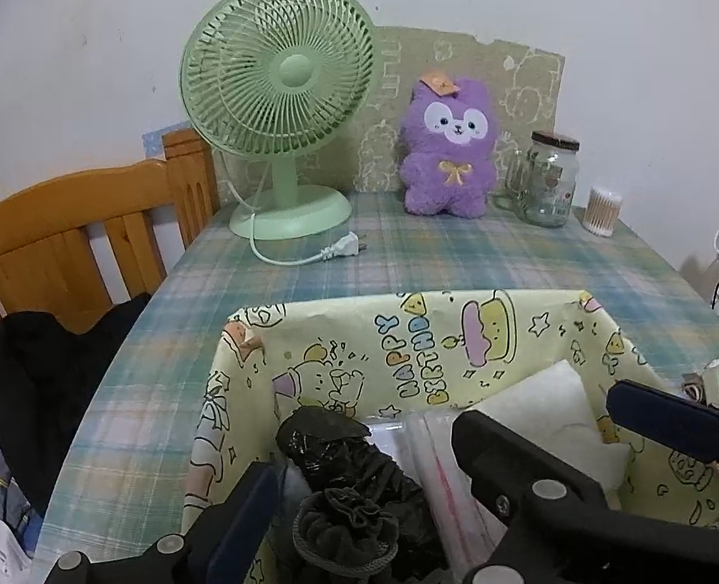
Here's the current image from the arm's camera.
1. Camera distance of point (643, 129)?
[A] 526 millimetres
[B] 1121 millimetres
[A] 526 millimetres
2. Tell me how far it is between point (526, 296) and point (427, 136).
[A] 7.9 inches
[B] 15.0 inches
[B] 15.0 inches
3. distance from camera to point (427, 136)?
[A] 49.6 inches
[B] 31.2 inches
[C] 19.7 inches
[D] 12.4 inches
[C] 19.7 inches
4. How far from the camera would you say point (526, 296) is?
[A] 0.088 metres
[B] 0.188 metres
[B] 0.188 metres
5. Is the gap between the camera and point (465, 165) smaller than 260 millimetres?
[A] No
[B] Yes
[A] No
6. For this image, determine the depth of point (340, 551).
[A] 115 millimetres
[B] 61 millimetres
[A] 115 millimetres
